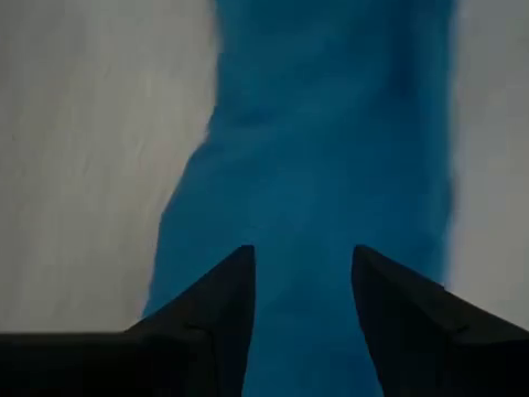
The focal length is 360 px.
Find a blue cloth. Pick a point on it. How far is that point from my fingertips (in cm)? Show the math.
Where the fingertips would meet: pixel (312, 264), depth ~ 11.0 cm
Blue cloth: pixel (314, 178), depth ~ 18.6 cm
Forward = object depth - fingertip depth = 18.6 - 11.0 = 7.6 cm
Right of the fingertips ~ 0.8 cm
Down from the fingertips ~ -3.1 cm
Distance = sqrt(forward**2 + right**2 + down**2) = sqrt(7.6**2 + 0.8**2 + (-3.1)**2) = 8.2 cm
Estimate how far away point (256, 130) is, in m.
0.190
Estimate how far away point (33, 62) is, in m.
0.192
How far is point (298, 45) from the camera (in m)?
0.197
